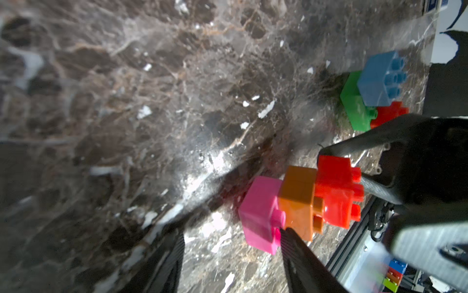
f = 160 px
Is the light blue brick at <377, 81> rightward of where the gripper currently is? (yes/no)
Yes

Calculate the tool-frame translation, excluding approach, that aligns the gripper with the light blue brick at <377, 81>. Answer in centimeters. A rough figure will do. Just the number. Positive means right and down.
[13, -7]

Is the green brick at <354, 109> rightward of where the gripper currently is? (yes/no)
Yes

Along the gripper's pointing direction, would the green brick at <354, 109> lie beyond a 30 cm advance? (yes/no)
No

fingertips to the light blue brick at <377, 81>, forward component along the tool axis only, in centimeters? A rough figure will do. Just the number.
8

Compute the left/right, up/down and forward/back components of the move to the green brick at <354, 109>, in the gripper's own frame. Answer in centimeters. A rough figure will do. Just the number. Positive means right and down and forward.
[14, -4, 11]

